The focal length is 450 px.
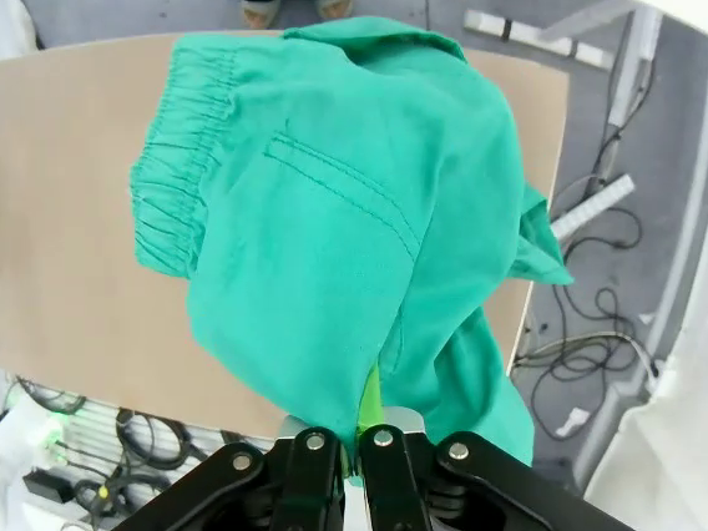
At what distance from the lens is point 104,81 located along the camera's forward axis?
540 mm

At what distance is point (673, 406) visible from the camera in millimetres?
1340

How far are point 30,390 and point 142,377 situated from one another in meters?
0.499

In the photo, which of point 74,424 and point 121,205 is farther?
point 74,424

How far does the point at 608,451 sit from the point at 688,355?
0.541m

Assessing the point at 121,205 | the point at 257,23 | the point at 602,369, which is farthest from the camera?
the point at 602,369

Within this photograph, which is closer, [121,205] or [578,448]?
[121,205]

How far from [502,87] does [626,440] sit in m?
1.583

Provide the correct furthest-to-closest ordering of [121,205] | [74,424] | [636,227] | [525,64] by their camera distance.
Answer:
[636,227], [74,424], [121,205], [525,64]

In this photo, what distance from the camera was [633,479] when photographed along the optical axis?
1354mm

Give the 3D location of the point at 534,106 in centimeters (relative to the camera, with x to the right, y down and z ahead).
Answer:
(22.1, -19.9, 51.5)

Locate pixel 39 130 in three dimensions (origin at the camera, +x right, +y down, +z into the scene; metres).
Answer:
(-0.485, -0.214, 0.567)

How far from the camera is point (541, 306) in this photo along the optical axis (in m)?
1.520

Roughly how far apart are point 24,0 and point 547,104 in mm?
2008

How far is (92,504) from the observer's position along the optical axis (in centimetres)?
98.0

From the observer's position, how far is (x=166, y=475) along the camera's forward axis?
0.936m

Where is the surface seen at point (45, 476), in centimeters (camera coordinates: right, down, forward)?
(-87.5, 57.9, 97.9)

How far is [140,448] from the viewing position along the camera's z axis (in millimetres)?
915

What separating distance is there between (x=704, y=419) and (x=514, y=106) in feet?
4.475

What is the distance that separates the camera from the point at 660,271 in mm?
1441

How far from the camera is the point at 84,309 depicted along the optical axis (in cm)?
65.6

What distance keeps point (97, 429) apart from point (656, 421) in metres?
1.852

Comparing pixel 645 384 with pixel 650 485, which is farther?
pixel 645 384
